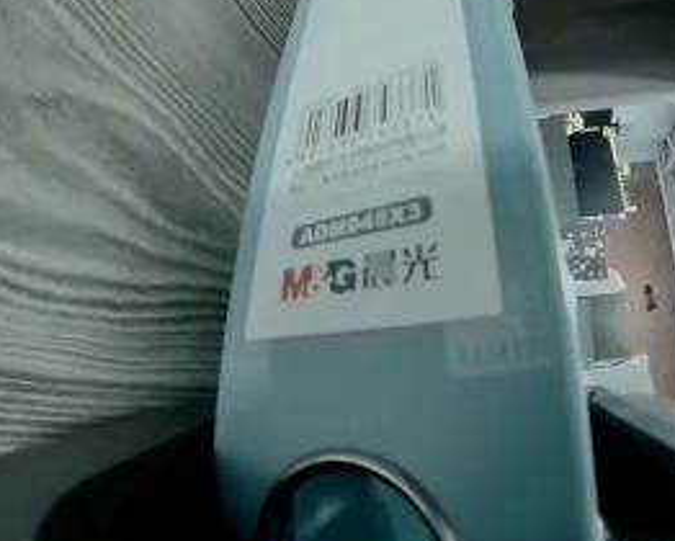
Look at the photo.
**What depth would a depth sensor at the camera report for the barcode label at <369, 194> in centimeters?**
It's roughly 8.8 centimetres from the lens.

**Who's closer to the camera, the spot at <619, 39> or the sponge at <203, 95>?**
This image doesn't seem to have a sponge in it.

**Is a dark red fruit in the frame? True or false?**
false

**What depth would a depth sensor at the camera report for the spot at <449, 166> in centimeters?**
It's 8.0 centimetres away.

